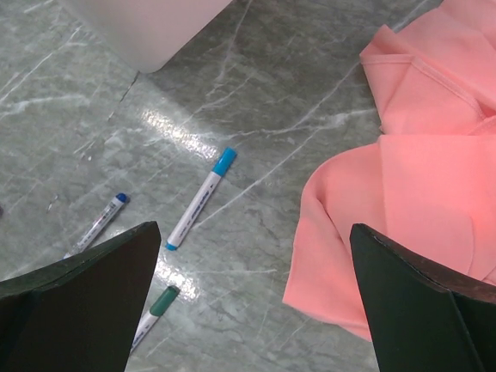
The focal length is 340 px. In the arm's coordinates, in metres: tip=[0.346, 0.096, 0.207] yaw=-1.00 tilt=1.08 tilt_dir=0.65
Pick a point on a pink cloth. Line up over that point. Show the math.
Pink cloth: at (443, 182)
Spot straight below the gripper: (288, 244)
Offset right in the picture: about 0.139 m
Offset up in the picture: about 0.051 m
Picture right, in the arm's axes = (cos(yaw), sin(yaw)) = (cos(-1.00), sin(-1.00)) = (0.540, -0.841)
Picture up, in the arm's axes = (-sin(yaw), cos(yaw)) = (0.841, 0.540)
Move = offset right * picture right + offset up * picture up = 0.139 * (0.540, -0.841) + 0.051 * (0.841, 0.540) = (0.118, -0.089) m
Goal = tip + move = (0.346, 0.096) + (0.118, -0.089) = (0.464, 0.007) m
Distance to move = sqrt(0.118^2 + (-0.089)^2) = 0.148 m
Lined up before moving (within 0.02 m)? 0.148 >= 0.02, so no
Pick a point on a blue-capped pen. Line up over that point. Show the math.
Blue-capped pen: at (224, 162)
Spot straight below the gripper: (288, 244)
Offset right in the picture: about -0.066 m
Offset up in the picture: about 0.085 m
Picture right, in the arm's axes = (cos(yaw), sin(yaw)) = (cos(-1.00), sin(-1.00)) = (0.540, -0.841)
Picture up, in the arm's axes = (-sin(yaw), cos(yaw)) = (0.841, 0.540)
Move = offset right * picture right + offset up * picture up = -0.066 * (0.540, -0.841) + 0.085 * (0.841, 0.540) = (0.036, 0.101) m
Goal = tip + move = (0.346, 0.096) + (0.036, 0.101) = (0.382, 0.197) m
Distance to move = sqrt(0.036^2 + 0.101^2) = 0.107 m
Lined up before moving (within 0.02 m)? 0.107 >= 0.02, so no
